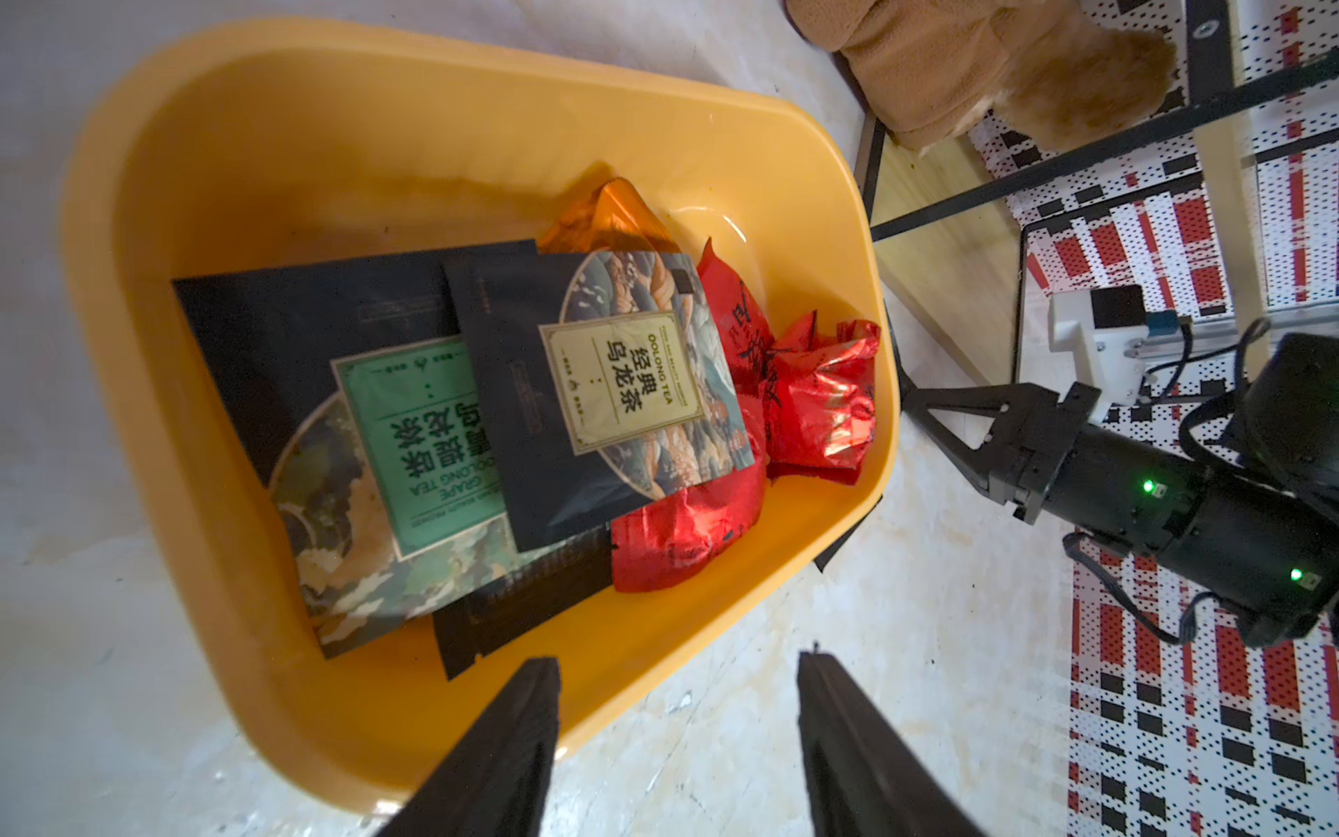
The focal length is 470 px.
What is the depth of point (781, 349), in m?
0.221
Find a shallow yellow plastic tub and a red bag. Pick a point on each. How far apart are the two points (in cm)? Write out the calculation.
Shallow yellow plastic tub: at (290, 141), depth: about 11.6 cm
Red bag: at (820, 370), depth: about 20.1 cm
Gap across the image: about 16.4 cm
Depth gap = 20.1 - 11.6 = 8.5 cm
Distance = sqrt(gap across the image^2 + depth gap^2) = sqrt(16.4^2 + 8.5^2) = 18.5 cm
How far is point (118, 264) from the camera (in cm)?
7.7
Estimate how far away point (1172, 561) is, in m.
0.250
